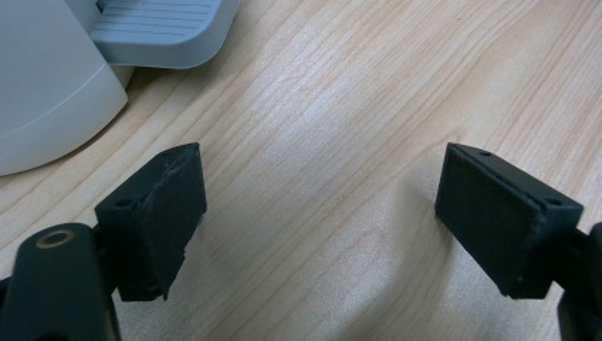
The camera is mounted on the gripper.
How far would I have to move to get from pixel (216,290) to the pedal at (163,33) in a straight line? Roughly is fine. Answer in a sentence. As the crow flies, pixel (216,290) to the pedal at (163,33) is 8 cm.
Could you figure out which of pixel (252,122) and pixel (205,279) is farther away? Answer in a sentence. Between pixel (205,279) and pixel (252,122), the one that lies farther from the camera is pixel (252,122).
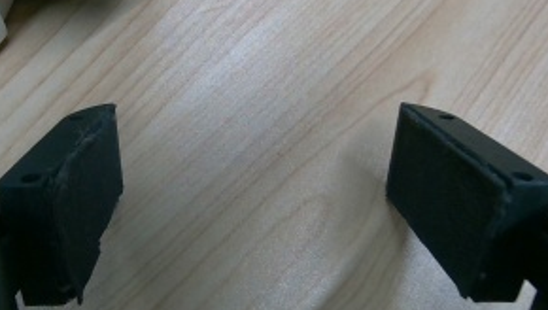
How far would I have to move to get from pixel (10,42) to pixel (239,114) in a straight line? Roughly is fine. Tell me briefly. As the crow flies, pixel (10,42) to pixel (239,114) is 7 cm.
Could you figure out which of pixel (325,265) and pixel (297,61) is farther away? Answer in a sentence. Between pixel (297,61) and pixel (325,265), the one that lies farther from the camera is pixel (297,61).
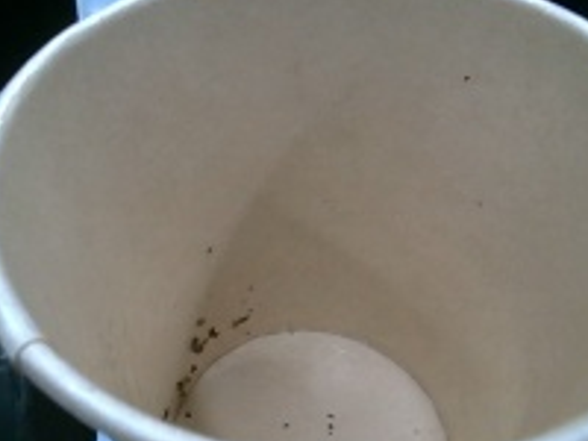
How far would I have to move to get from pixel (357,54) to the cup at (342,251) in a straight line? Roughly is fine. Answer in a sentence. As the crow flies, pixel (357,54) to the cup at (342,251) is 5 cm.
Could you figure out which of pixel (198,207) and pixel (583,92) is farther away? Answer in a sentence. Between pixel (583,92) and pixel (198,207), the one that lies farther from the camera is pixel (198,207).
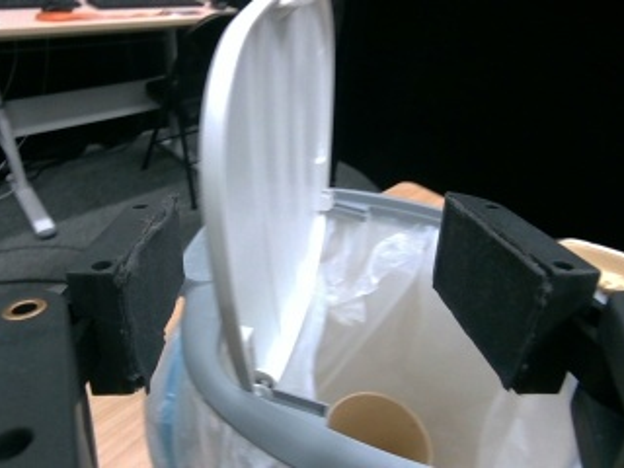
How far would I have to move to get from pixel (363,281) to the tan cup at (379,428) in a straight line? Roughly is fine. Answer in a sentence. As the crow flies, pixel (363,281) to the tan cup at (379,428) is 11 cm.
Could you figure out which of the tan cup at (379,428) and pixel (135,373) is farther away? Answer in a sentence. Between pixel (135,373) and the tan cup at (379,428), the one that lies farther from the camera is the tan cup at (379,428).
